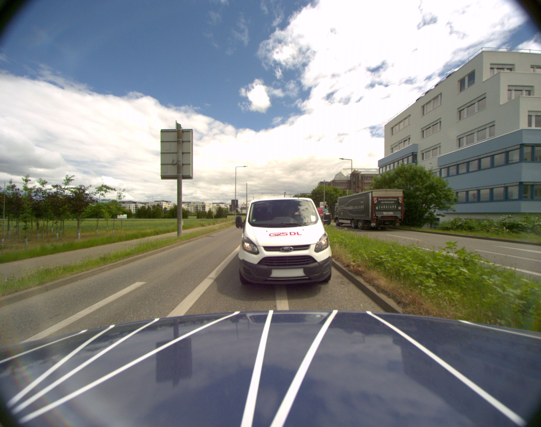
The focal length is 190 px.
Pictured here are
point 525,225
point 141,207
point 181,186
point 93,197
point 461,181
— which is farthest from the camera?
point 141,207

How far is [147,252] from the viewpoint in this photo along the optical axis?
7.89 m

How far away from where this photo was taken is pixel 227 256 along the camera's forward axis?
25.0 feet

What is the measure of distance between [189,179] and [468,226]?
79.6 feet

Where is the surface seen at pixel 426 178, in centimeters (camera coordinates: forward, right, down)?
(1566, 1275, -302)

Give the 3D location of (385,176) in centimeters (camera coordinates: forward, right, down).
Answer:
(1805, 1086, -373)

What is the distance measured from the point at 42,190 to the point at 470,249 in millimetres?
30827

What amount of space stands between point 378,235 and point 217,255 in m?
11.3

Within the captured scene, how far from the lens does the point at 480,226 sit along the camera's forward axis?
16859mm

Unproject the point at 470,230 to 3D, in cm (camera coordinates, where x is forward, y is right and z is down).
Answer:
(1727, 1810, 132)

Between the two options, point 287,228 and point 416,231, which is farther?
point 416,231

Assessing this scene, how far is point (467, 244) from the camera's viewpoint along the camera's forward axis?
9437 millimetres

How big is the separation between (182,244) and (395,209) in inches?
584

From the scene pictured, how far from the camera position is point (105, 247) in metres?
13.4

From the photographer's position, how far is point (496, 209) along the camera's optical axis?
20.1 meters

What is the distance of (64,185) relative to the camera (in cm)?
1939

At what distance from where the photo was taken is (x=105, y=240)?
14533 mm

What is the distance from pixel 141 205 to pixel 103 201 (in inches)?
2345

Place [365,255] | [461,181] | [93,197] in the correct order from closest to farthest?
[365,255]
[93,197]
[461,181]

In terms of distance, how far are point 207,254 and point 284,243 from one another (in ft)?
17.9

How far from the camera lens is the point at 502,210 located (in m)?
19.7

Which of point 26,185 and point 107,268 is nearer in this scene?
point 107,268

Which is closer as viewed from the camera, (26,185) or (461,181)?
(26,185)
